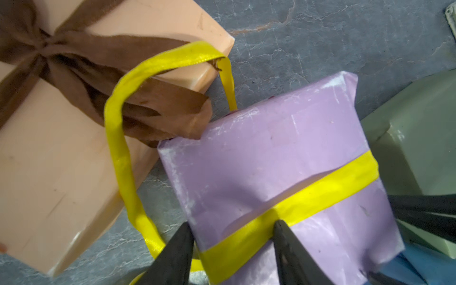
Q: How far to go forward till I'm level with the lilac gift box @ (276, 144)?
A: Looks like 1.9 centimetres.
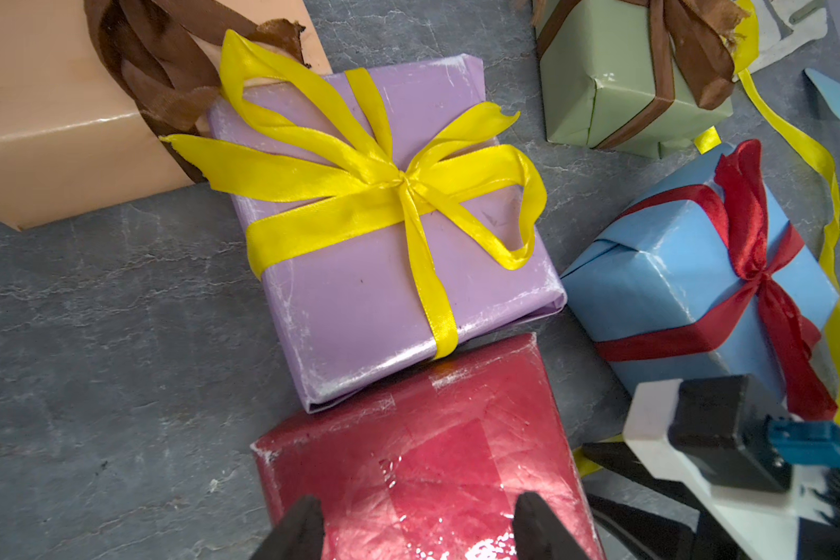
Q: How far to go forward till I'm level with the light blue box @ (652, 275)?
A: Looks like 13.3 centimetres.
